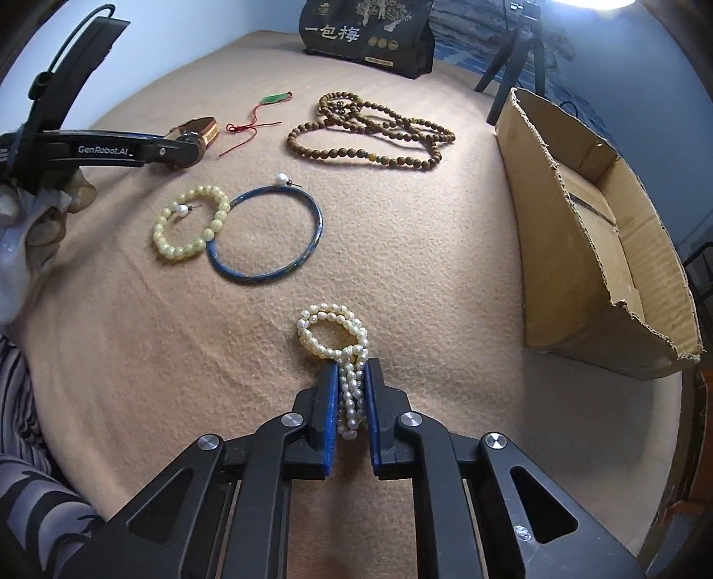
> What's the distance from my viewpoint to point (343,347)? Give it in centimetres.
12.4 cm
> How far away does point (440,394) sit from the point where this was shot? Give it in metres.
0.116 m
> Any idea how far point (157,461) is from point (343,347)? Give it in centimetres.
11.4 cm
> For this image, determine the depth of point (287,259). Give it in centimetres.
14.3 cm
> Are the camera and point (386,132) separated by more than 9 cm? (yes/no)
Yes
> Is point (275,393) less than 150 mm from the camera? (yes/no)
Yes
